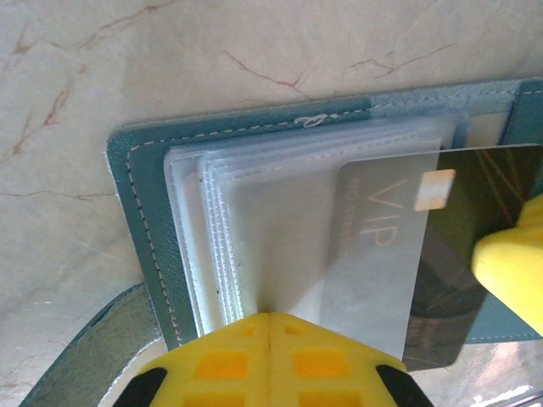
Determine the distance from the credit card located at (382, 246) to point (249, 67). (Unit: m) Return JSON.
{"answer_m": 0.055}
Say how far point (135, 93) is from point (327, 200). (Unit: m) Return JSON.
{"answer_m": 0.046}
Please tell me the depth of point (327, 200) as seen from the camera. (Unit: m) Return JSON.
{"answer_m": 0.076}
More than 0.03 metres between the camera and point (212, 70)? Return JSON.
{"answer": true}
Determine whether the credit card located at (382, 246) is positioned at a distance of less than 0.2 metres from the camera. Return JSON.
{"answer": true}
Estimate depth: point (249, 67). (Unit: m) Return JSON.
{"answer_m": 0.067}
Need the closer of point (472, 387) and point (135, 93) to the camera. Return JSON.
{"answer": "point (135, 93)"}
Is point (340, 13) at less than 0.11 metres from the camera? Return JSON.
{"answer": true}
